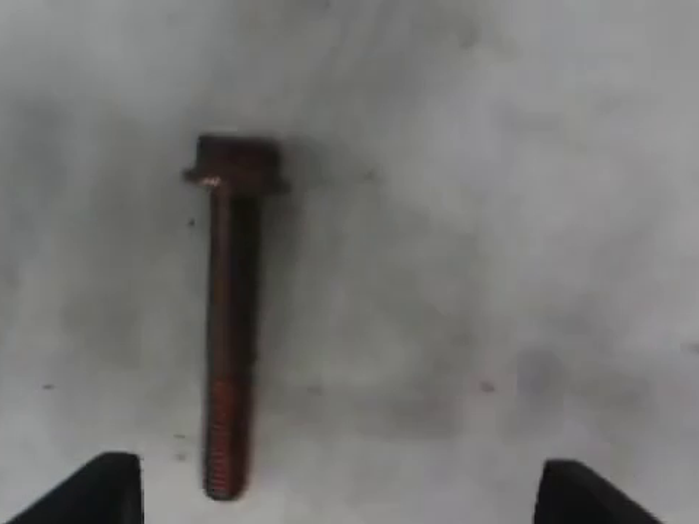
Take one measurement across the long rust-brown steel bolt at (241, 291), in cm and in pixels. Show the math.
True span ≈ 6.3 cm
Edge pixels: (233, 137), (250, 436)
Apparent span = √((250 - 233)² + (436 - 137)²) = 299 px
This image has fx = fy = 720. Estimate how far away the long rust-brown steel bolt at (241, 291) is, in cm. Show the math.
Depth = focal length · true span / apparent span = 720 · 6.3 / 299 = 15.2 cm
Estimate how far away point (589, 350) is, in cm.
15.4
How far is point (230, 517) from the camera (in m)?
0.16
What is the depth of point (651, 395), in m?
0.15
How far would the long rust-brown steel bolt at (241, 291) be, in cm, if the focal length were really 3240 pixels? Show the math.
Depth = focal length · true span / apparent span = 3240 · 6.3 / 299 = 68.3 cm
